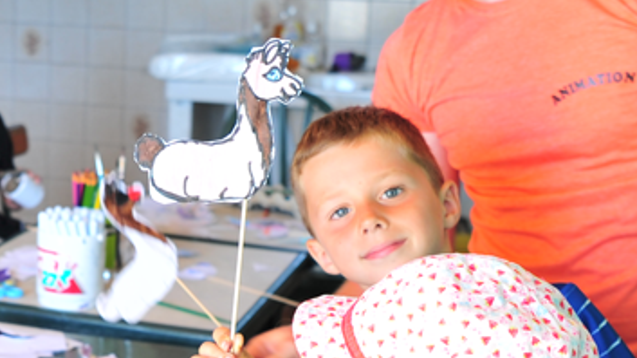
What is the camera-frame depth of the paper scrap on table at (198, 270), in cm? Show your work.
Opposite edges: (178, 273), (217, 269)
Physical span parallel to the image plane ≈ 8.2 cm
Span in the image = √((217 − 178)² + (273 − 269)²) = 39 px
Focal length ≈ 1130 px
Depth = focal length × physical span / span in the image = 1130 × 8.2 / 39 = 237.6 cm
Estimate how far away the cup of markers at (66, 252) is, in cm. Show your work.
Opposite edges: (71, 207), (70, 310)
Physical span parallel to the image plane ≈ 19.0 cm
Span in the image = √((71 − 70)² + (310 − 207)²) = 103 px
Depth = focal length × physical span / span in the image = 1130 × 19.0 / 103 = 208.4 cm
